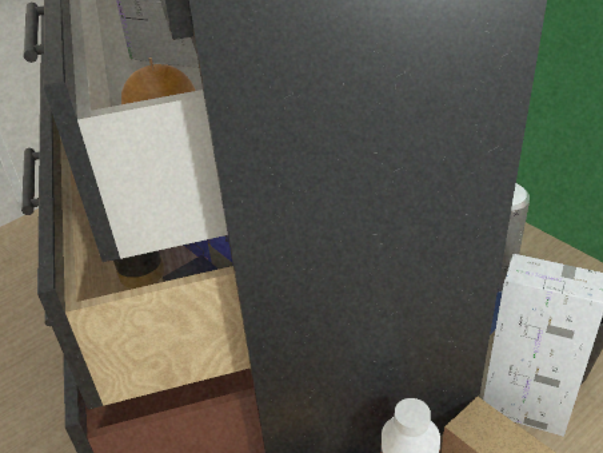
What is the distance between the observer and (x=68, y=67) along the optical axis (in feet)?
1.424

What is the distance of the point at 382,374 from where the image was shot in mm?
618

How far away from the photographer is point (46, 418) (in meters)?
0.753

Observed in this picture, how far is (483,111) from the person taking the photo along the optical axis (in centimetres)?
47.0

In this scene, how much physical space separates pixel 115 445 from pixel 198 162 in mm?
290

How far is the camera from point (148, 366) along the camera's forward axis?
1.827 ft

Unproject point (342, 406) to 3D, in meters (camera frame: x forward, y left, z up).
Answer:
(0.631, -0.037, -0.162)

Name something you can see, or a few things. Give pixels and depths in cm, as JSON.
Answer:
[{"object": "box", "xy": [543, 341], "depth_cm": 62.9}]

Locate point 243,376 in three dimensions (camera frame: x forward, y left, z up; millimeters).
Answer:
(765, 63, -163)

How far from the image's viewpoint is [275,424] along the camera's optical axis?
2.035 feet

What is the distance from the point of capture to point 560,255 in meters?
0.897

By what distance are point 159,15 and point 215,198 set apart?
270 mm

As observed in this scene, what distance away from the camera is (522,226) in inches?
31.25

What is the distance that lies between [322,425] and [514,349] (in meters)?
0.191
